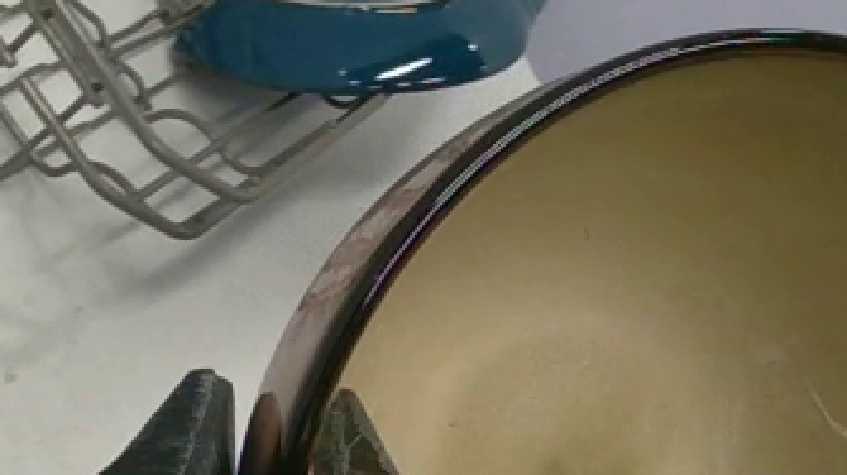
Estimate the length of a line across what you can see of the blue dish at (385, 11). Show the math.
True size ~ 16.4 cm
Edges: (201, 13), (537, 13)
Size in the image = 537 - 201 = 336 px
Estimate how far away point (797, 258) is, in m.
0.160
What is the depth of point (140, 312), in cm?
45.3
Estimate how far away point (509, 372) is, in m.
0.170
